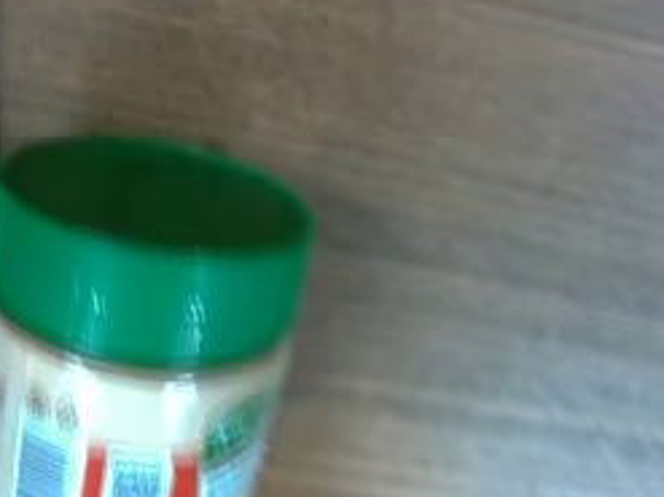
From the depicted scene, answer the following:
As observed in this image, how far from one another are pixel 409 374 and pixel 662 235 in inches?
2.75

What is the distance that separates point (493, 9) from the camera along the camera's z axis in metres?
0.205

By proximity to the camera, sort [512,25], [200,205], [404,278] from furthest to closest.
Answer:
1. [404,278]
2. [512,25]
3. [200,205]

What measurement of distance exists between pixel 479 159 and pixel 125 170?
86 millimetres

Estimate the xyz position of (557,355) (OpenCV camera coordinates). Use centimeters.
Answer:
(5.7, 2.8, 24.5)

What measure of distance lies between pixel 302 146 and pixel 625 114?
0.074 m

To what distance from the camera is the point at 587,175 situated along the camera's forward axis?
8.83 inches

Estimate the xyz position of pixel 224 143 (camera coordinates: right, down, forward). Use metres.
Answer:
(-0.026, -0.025, 0.208)

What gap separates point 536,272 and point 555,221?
0.046ft

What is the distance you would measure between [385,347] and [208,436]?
3.15 inches

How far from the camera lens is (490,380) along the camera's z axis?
24.5 centimetres

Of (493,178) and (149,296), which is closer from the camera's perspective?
(149,296)

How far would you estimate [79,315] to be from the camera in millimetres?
151

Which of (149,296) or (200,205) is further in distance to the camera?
(200,205)

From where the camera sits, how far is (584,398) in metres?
0.251

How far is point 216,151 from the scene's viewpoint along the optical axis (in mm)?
208

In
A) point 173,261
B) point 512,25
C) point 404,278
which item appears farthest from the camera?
point 404,278

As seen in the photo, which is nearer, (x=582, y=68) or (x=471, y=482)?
(x=582, y=68)

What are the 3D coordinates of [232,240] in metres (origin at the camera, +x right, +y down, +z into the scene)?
(-0.019, -0.001, 0.161)

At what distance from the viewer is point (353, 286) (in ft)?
0.748

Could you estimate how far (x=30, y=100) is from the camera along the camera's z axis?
0.197 meters

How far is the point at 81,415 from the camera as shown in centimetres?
15.6
